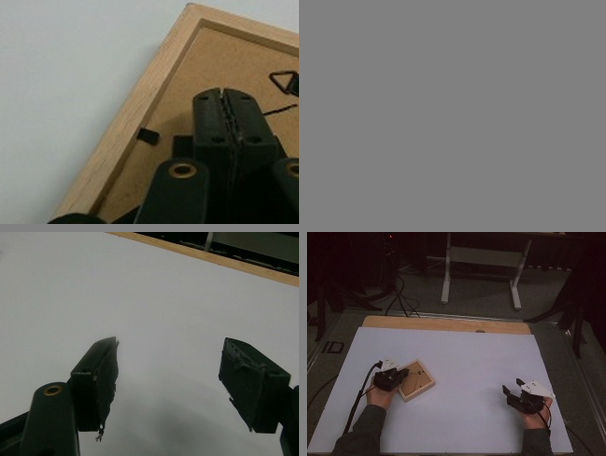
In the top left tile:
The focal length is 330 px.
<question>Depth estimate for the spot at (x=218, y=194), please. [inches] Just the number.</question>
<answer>3.0</answer>
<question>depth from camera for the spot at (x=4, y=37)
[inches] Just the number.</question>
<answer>7.1</answer>
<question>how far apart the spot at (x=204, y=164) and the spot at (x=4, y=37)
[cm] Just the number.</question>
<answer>14.5</answer>
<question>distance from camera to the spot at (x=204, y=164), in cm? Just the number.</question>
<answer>7.6</answer>
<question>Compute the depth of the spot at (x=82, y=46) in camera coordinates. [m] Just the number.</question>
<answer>0.176</answer>
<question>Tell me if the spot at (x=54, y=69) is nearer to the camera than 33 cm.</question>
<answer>yes</answer>
